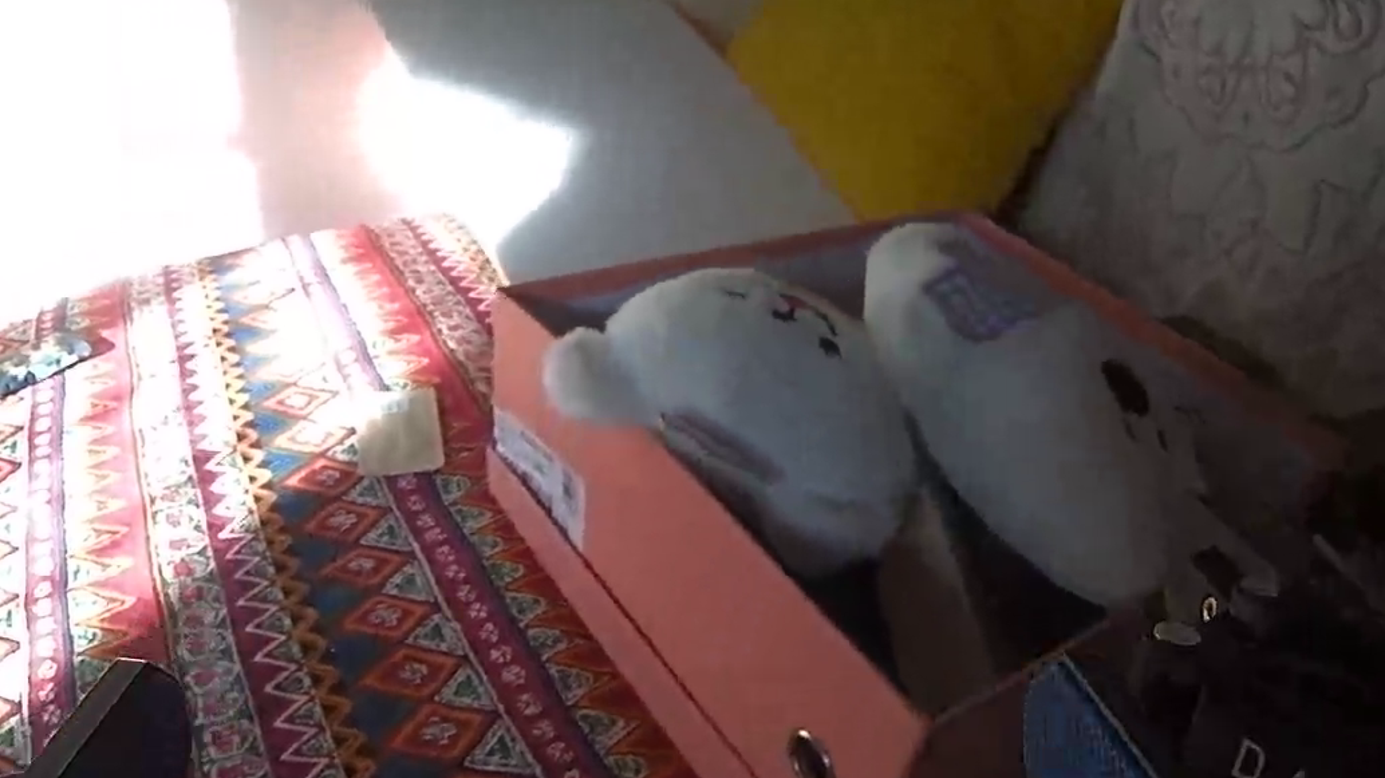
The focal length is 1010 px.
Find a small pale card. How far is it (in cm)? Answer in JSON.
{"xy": [398, 430], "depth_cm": 56.9}
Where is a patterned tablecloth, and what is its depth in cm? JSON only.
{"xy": [77, 601], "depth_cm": 42.9}
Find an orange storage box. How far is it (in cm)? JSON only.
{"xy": [722, 628], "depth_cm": 35.4}
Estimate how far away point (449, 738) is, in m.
0.390
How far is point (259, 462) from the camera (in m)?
0.538
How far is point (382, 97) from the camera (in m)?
0.861
